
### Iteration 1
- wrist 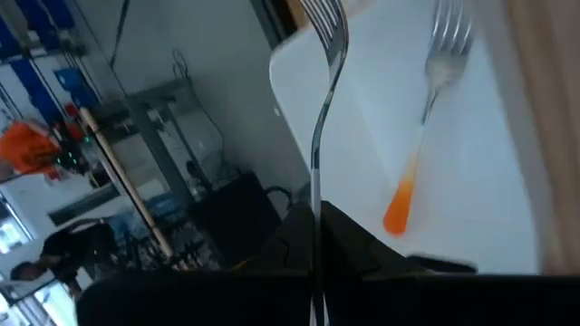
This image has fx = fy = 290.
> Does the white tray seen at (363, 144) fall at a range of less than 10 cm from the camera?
no
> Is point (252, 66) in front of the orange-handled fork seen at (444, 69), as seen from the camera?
no
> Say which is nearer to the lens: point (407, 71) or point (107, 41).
It's point (407, 71).

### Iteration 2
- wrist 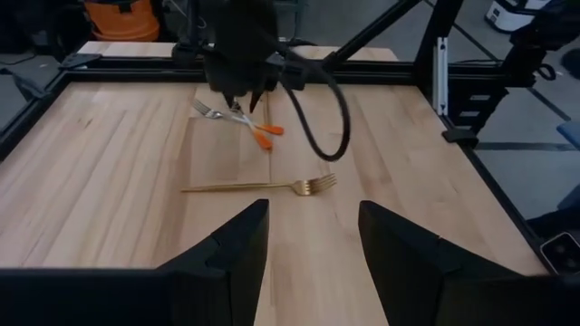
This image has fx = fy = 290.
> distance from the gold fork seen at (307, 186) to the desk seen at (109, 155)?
Looks like 30.7 cm.
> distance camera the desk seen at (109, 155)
It's about 44.6 cm away.
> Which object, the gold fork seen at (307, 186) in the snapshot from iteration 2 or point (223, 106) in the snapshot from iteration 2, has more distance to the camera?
Point (223, 106) in the snapshot from iteration 2 lies farther out.
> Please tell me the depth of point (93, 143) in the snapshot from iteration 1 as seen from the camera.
It's roughly 207.5 cm from the lens.

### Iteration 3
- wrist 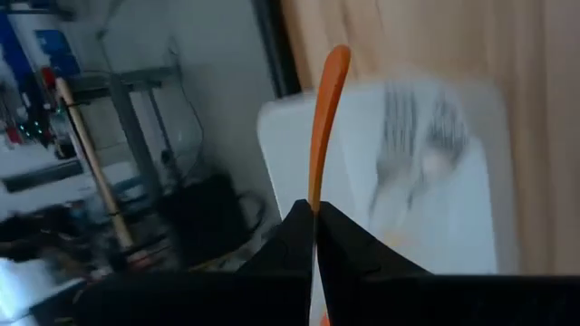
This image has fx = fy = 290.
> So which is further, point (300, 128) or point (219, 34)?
Point (219, 34) is further away.
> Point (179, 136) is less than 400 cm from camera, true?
yes
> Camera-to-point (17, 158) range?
294.4 cm, roughly.
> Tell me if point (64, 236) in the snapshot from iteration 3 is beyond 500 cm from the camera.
no
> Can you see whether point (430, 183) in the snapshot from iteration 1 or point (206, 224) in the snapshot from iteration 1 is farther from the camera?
I'd go with point (206, 224) in the snapshot from iteration 1.

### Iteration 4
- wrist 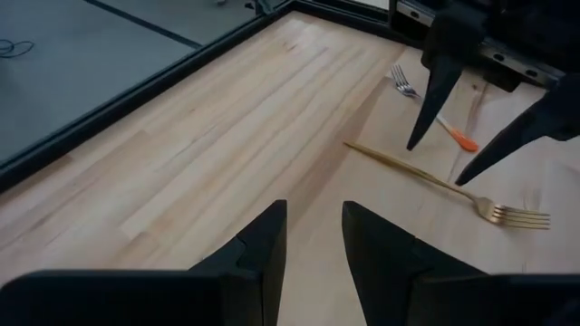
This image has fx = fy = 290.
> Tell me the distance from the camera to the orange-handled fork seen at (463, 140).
That's 37.4 cm.
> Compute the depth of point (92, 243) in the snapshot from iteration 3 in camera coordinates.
It's 248.8 cm away.
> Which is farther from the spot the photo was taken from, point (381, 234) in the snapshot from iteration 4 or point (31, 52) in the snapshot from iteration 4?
Point (31, 52) in the snapshot from iteration 4 is deeper.
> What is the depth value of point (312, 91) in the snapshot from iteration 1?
23.9 cm.
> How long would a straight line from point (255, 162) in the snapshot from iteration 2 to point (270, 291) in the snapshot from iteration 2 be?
I get 19.9 cm.
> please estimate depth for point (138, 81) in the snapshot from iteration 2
It's 59.0 cm away.
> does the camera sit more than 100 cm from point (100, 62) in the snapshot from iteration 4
yes
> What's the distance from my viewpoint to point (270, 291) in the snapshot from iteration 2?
Approximately 32.0 cm.
